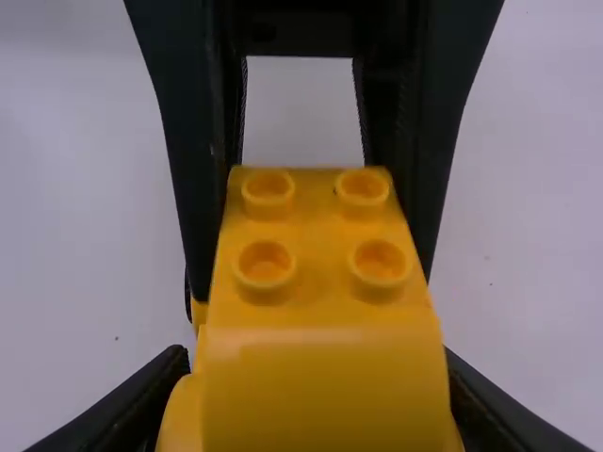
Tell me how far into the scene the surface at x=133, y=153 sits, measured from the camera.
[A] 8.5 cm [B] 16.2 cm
B
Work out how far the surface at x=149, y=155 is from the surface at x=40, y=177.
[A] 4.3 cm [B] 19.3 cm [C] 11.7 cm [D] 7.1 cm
A
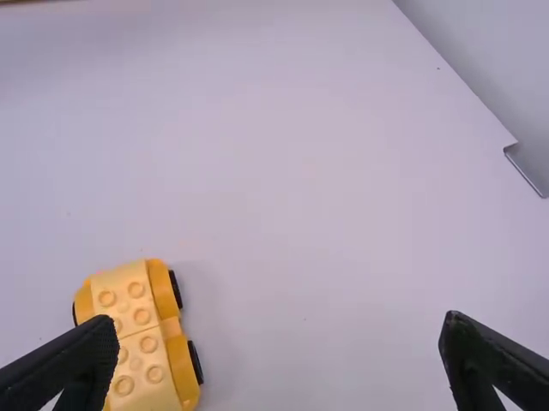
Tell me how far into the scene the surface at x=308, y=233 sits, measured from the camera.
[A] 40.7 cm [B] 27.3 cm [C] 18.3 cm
B
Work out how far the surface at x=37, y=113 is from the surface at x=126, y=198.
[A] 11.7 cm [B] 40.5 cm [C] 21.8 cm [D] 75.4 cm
A
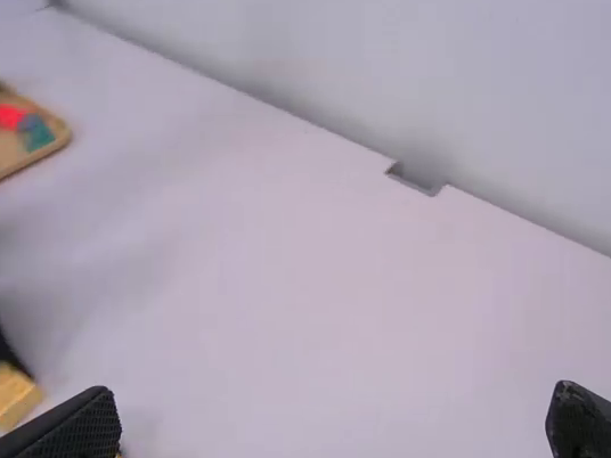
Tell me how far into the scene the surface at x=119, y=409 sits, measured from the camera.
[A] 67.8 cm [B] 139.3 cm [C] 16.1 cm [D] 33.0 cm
D
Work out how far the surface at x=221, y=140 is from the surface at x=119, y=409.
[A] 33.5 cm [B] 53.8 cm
A
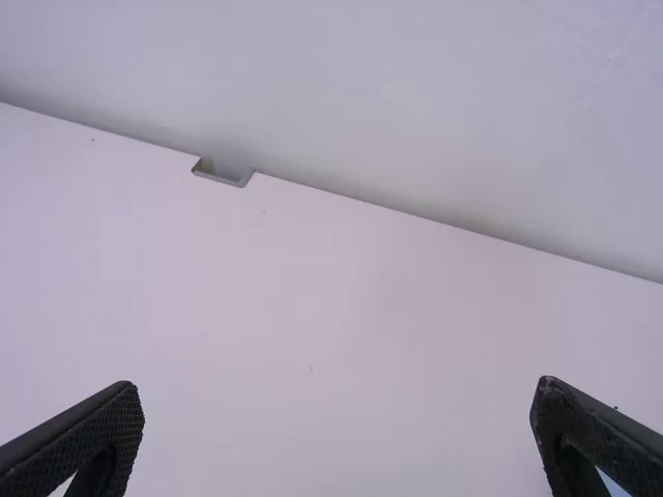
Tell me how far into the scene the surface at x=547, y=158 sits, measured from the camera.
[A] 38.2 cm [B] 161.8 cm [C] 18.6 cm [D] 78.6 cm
A
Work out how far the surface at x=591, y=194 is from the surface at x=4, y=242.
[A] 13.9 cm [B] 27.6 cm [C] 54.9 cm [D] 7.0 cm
C
